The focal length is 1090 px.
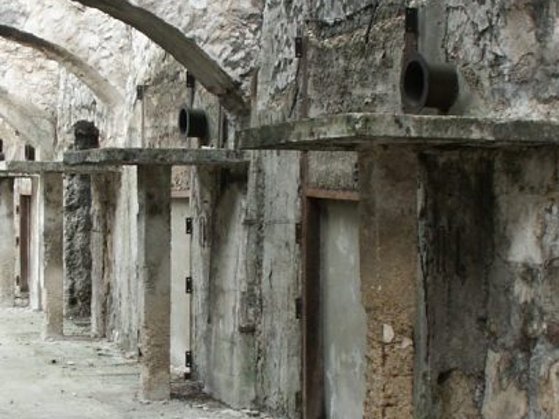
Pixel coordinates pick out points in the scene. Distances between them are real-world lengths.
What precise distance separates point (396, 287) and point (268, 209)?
124 inches

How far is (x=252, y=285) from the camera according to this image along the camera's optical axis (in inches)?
346

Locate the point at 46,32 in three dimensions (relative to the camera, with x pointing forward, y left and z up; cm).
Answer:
(1114, 241, 183)

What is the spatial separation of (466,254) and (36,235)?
12192mm

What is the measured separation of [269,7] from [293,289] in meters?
2.31

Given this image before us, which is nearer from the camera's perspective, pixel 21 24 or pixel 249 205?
pixel 249 205

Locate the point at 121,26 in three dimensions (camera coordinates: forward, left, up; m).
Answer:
(12.10, 1.76, 2.04)

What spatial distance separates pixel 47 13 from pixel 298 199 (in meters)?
4.46

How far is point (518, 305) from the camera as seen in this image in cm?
542

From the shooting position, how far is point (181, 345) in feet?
37.0

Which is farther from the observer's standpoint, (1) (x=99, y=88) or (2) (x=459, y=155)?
(1) (x=99, y=88)

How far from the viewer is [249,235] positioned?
8843mm

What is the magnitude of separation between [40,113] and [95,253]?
2.74 m

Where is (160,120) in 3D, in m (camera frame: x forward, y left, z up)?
(11.40, 1.26, 0.94)

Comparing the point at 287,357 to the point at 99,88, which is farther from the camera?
the point at 99,88

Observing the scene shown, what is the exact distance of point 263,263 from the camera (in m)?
8.68

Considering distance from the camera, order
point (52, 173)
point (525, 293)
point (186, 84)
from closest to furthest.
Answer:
point (525, 293) < point (186, 84) < point (52, 173)

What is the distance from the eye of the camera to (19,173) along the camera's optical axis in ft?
47.6

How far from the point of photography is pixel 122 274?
12872mm

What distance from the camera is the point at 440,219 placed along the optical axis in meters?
6.04

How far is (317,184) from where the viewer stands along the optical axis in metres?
7.65

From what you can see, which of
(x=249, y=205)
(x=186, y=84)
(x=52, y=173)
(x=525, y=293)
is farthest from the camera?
(x=52, y=173)

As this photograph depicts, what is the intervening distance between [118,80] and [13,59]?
367 centimetres
